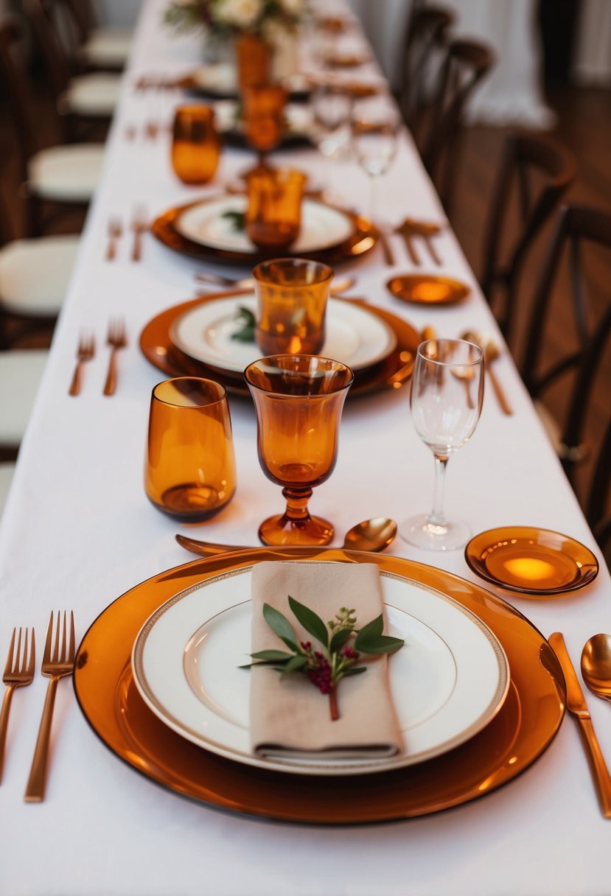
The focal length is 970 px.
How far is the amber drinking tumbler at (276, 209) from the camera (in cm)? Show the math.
Edge pixels: (275, 170), (275, 251)
True size: about 12.9 cm
Size in the image = 251 - 170 = 81 px
Depth = focal length * true size / size in the image = 970 * 12.9 / 81 = 154.5 cm
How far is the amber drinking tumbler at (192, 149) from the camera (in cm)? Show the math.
Edge pixels: (194, 104), (194, 185)
True size: about 16.2 cm
Size in the image = 185 - 104 = 81 px
Depth = focal length * true size / size in the image = 970 * 16.2 / 81 = 194.0 cm
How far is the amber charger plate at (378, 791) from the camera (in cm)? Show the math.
Edge pixels: (73, 686), (564, 686)
True size: about 33.5 cm
Size in the image = 564 - 73 = 491 px
Depth = focal length * true size / size in the image = 970 * 33.5 / 491 = 66.2 cm
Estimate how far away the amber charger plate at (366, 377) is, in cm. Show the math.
Edge pixels: (139, 337), (415, 356)
True size: about 34.5 cm
Size in the image = sqrt((415 - 139)^2 + (356 - 337)^2) = 277 px
Depth = focal length * true size / size in the image = 970 * 34.5 / 277 = 120.8 cm
